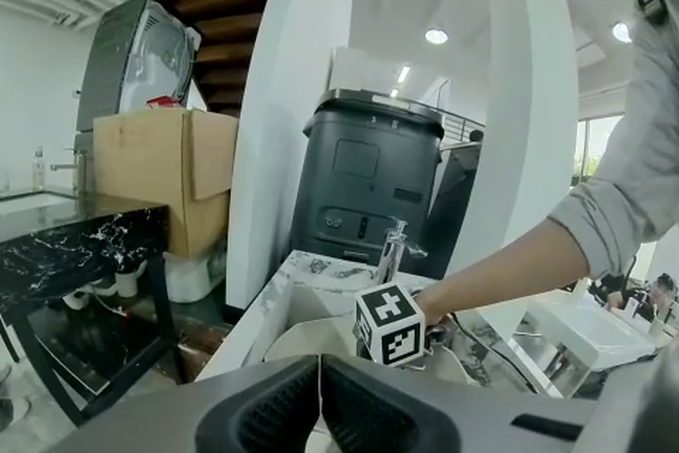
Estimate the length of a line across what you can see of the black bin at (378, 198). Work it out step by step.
Physical size ≈ 53.5 cm
Edges: (303, 165), (433, 190)
Size in the image = √((433 − 303)² + (190 − 165)²) = 132 px
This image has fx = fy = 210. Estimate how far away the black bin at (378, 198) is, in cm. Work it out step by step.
Depth = focal length × physical size / size in the image = 210 × 53.5 / 132 = 85.1 cm
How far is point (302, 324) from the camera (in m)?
0.41
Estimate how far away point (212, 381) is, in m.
0.07
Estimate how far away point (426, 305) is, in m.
0.28
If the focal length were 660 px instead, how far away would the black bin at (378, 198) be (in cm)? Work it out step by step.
Depth = focal length × physical size / size in the image = 660 × 53.5 / 132 = 267.5 cm
